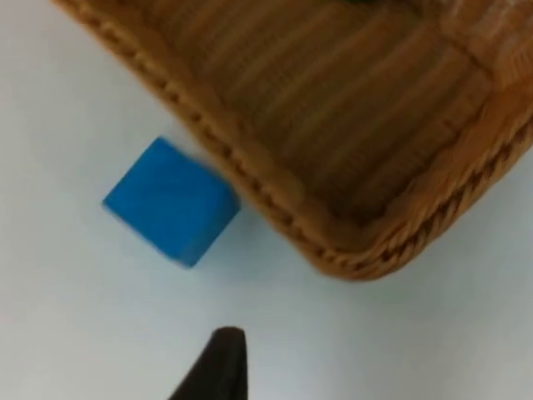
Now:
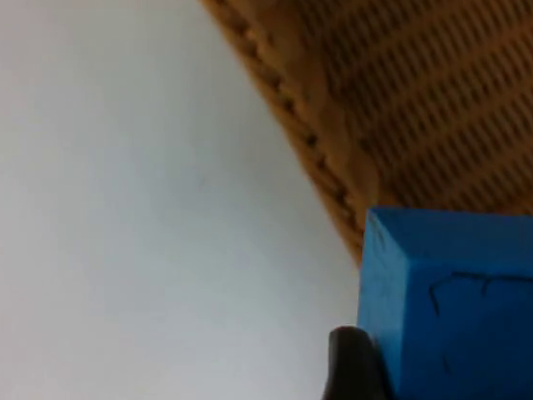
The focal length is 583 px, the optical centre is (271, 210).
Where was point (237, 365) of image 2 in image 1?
[190, 340]
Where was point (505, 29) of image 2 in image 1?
[348, 34]
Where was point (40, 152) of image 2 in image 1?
[13, 193]
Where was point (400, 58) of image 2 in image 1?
[274, 68]
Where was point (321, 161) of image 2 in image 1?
[208, 127]
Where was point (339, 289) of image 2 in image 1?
[265, 258]
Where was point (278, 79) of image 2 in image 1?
[167, 77]
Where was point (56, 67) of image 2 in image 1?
[21, 129]
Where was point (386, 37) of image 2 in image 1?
[261, 56]
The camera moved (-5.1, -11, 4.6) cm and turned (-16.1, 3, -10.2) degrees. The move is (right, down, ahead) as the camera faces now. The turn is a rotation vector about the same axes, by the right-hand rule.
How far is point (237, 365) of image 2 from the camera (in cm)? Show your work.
In image 1: (190, 340)
Lens distortion: small
With the camera's turn undone = (190, 340) rotated by (16.1, -3, 10.2) degrees = (153, 156)
Disparity in y = 156 - 365 = -209 px
Pixels from centre = 156 - 210 = -54 px
Depth = (focal length * move down - pixels from centre * move ahead) / disparity = (583 * (-11) - (-54) * 4.6) / (-209) = (-6413 - (-248.4)) / (-209) = -6164.6 / (-209) = 29.5 cm
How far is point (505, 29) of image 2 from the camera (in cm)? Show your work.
In image 1: (348, 34)
Lens distortion: small
With the camera's turn undone = (348, 34) rotated by (16.1, -3, 10.2) degrees = (375, -147)
Disparity in y = -147 - 29 = -176 px
Pixels from centre = -147 - 210 = -357 px
Depth = (focal length * move down - pixels from centre * move ahead) / disparity = (583 * (-11) - (-357) * 4.6) / (-176) = (-6413 - (-1642.2)) / (-176) = -4770.8 / (-176) = 27.1 cm
